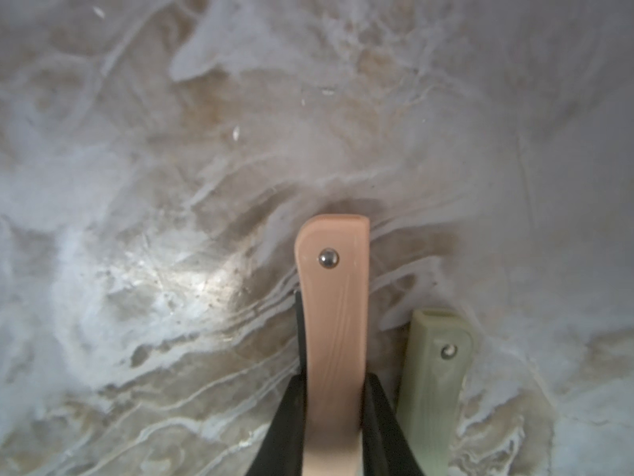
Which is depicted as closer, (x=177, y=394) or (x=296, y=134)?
(x=296, y=134)

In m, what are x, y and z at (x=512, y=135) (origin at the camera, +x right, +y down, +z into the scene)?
(0.060, -0.029, 0.077)

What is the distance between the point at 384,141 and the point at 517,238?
0.055 m

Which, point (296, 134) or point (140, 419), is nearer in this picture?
point (296, 134)

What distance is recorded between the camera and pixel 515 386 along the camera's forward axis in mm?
100

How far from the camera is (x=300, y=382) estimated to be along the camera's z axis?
0.288 ft

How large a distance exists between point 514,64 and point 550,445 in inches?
5.52

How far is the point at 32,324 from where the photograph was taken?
8.9 cm

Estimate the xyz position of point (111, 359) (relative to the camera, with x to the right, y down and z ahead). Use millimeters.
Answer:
(-67, 37, 92)

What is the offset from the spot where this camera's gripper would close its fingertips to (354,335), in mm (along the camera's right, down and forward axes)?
(5, -22, -14)

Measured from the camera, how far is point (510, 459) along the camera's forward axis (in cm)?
10.9

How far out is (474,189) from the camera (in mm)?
81

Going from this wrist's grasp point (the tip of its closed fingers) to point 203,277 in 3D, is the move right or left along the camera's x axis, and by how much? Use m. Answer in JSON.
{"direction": "left", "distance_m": 0.042}

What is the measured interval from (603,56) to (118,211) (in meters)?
0.147

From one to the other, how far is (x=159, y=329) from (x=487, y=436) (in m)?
0.131

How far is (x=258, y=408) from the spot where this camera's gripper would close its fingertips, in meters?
0.029

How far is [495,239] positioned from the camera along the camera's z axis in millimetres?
85

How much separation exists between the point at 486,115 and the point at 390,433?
8.6 cm

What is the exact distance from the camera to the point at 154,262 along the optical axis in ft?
0.278

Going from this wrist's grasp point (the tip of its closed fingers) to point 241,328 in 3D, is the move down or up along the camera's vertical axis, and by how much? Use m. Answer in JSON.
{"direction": "up", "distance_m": 0.022}

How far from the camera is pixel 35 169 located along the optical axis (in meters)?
0.078

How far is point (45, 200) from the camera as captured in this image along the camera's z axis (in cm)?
8.0

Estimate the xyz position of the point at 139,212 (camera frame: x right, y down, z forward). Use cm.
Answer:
(-5.1, -0.7, 8.1)

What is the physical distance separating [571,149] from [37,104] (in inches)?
5.98
